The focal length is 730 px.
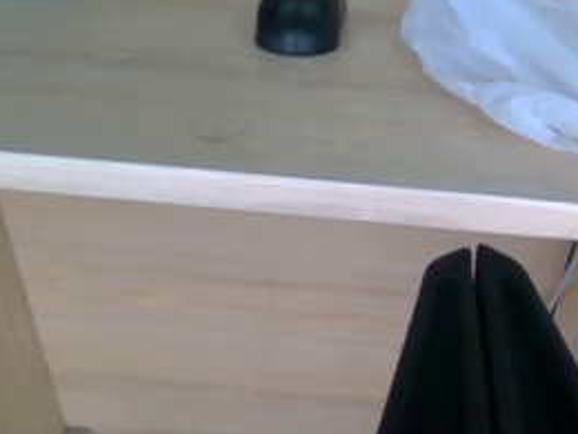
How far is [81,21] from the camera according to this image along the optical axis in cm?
49.4

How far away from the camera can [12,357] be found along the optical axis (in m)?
0.970

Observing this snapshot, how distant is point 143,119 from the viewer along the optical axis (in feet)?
1.223

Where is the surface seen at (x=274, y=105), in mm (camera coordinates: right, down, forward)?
(-8, -54, 385)

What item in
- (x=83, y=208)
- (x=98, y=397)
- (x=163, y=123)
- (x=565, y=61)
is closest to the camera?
(x=565, y=61)

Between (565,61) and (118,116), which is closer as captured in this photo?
(565,61)

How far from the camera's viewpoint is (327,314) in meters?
0.949

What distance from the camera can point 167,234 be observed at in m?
0.922

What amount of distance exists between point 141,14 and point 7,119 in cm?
16.0

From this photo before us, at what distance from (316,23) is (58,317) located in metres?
0.694

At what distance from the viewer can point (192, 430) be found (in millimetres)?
1101

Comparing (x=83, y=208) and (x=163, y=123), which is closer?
(x=163, y=123)

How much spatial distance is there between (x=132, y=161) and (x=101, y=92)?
83 mm

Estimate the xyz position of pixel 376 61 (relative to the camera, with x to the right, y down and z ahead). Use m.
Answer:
(0.049, -0.088, 0.439)

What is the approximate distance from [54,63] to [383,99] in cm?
18.0

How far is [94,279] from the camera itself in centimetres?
97.3

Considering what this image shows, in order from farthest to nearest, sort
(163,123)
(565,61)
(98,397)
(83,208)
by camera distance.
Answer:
(98,397) > (83,208) > (163,123) > (565,61)

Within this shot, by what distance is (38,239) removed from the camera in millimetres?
952

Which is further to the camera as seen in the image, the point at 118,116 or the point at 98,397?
the point at 98,397

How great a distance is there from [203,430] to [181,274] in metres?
0.284

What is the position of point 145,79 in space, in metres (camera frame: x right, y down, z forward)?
(-0.075, -0.070, 0.418)

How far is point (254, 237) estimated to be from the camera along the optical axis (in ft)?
2.970

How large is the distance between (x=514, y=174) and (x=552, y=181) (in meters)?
0.017
